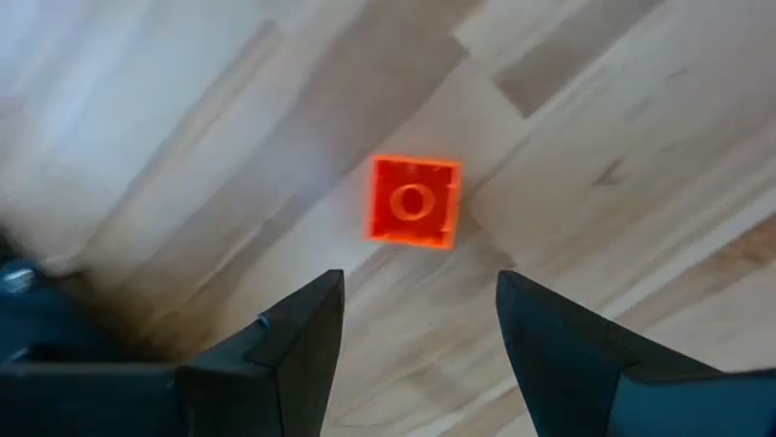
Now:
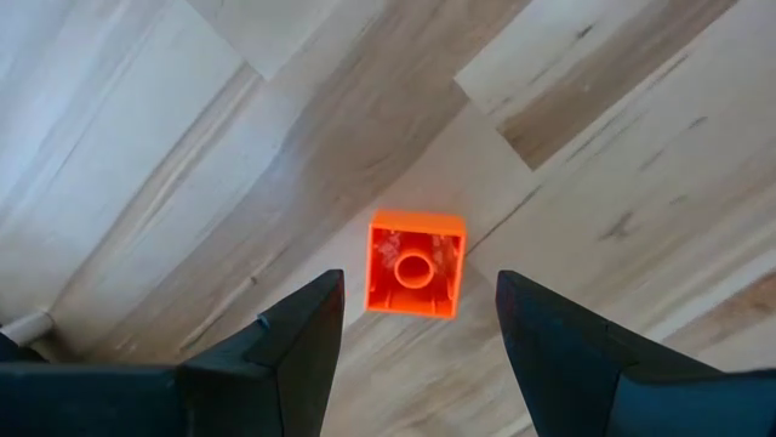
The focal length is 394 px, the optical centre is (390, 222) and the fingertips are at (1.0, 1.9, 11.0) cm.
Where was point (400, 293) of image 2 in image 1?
[400, 226]
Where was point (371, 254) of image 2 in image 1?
[373, 184]
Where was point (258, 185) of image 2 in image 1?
[275, 131]
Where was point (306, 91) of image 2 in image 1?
[319, 46]
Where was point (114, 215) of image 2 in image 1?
[144, 161]
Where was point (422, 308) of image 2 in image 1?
[420, 240]
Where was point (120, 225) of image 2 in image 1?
[149, 170]
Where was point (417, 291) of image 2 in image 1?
[416, 224]
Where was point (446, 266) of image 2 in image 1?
[443, 199]
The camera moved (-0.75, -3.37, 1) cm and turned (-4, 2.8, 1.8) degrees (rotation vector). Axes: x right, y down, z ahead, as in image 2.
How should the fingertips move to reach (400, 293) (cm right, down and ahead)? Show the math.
Same point in image 1: (400, 226)
Lens distortion: small
Corrected for the turn = (400, 226) rotated by (4, -2.8, -1.8) degrees = (380, 198)
Parallax in y = 198 − 293 = -95 px
Pixels from centre = 198 − 222 = -24 px
Depth = (focal length × move down − pixels from centre × move ahead) / parallax = (394 × (-3.37) − (-24) × 1) / (-95) = (-1327.78 − (-24)) / (-95) = -1303.78 / (-95) = 13.7 cm
Right of the camera = (x − centre x) × depth / focal length = (400 − 390) × 13.7 / 394 = 0.3 cm
Down from the camera = (y − centre y) × depth / focal length = (293 − 222) × 13.7 / 394 = 2.5 cm
Offset = (right, down, depth) − fingertips = (0.3, 2.5, 13.7) − (1.0, 1.9, 11.0) = (-0.7, 0.6, 2.7) cm
Would closing now pinch that exact spot? no
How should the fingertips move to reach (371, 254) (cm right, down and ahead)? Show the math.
Same point in image 1: (373, 184)
Lens distortion: small
Corrected for the turn = (373, 184) rotated by (4, -2.8, -1.8) degrees = (352, 157)
Parallax in y = 157 − 254 = -97 px
Pixels from centre = 157 − 222 = -65 px
Depth = (focal length × move down − pixels from centre × move ahead) / parallax = (394 × (-3.37) − (-65) × 1) / (-97) = (-1327.78 − (-65)) / (-97) = -1262.78 / (-97) = 13.0 cm
Right of the camera = (x − centre x) × depth / focal length = (371 − 390) × 13.0 / 394 = -0.6 cm
Down from the camera = (y − centre y) × depth / focal length = (254 − 222) × 13.0 / 394 = 1.1 cm
Offset = (right, down, depth) − fingertips = (-0.6, 1.1, 13.0) − (1.0, 1.9, 11.0) = (-1.6, -0.8, 2.0) cm
Would closing now pinch that exact spot? no
